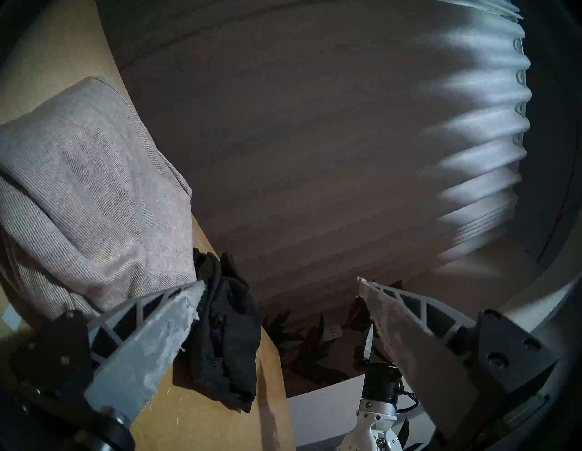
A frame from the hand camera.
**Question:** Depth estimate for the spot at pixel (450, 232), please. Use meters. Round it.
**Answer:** Its depth is about 1.51 m.

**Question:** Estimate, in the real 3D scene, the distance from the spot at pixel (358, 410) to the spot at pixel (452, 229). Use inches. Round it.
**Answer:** Straight line: 62 in.

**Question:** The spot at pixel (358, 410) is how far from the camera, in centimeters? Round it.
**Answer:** Looks like 37 cm.

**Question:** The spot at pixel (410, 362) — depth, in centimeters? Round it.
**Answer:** Roughly 7 cm.

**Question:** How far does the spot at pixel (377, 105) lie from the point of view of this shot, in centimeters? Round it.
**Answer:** Somewhere near 94 cm.

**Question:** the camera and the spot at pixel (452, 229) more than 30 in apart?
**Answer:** yes

